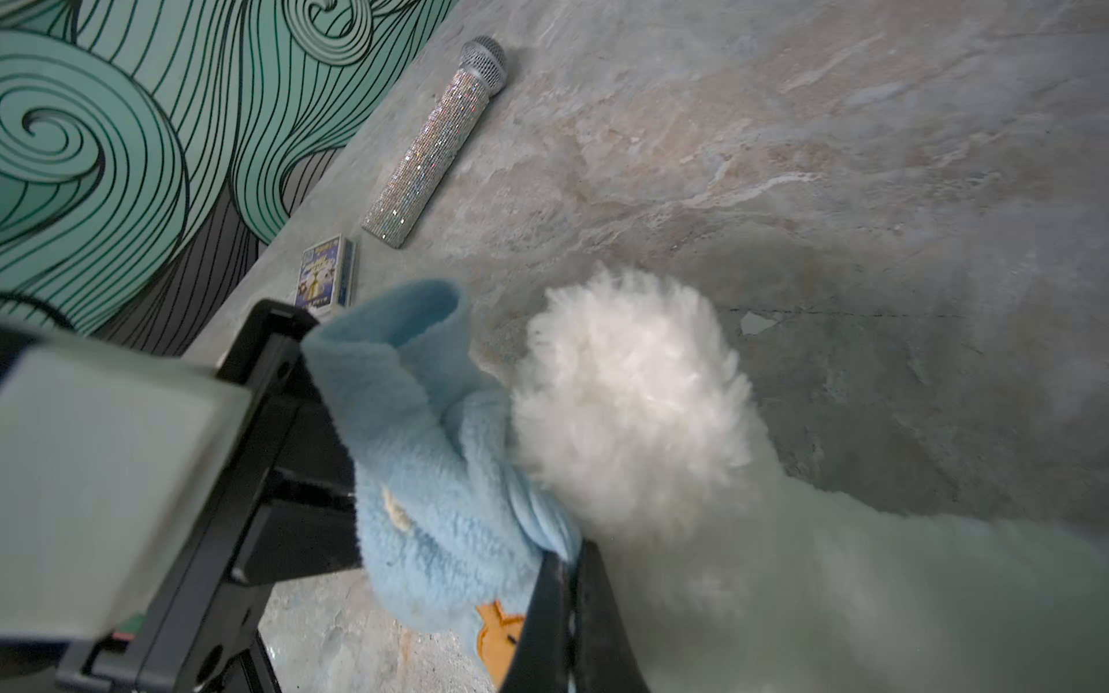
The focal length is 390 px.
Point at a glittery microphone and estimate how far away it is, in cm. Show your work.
Position in the image: (483, 73)
Edge pixels: (383, 240), (496, 42)
Span in the image = sqrt((496 - 383)^2 + (240 - 42)^2) = 228 px
Physical span ≈ 22.5 cm
Distance from the camera = focal length * physical span / span in the image = 390 * 22.5 / 228 = 38.5 cm
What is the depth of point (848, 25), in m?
0.303
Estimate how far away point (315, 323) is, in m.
0.134
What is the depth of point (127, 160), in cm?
42.8
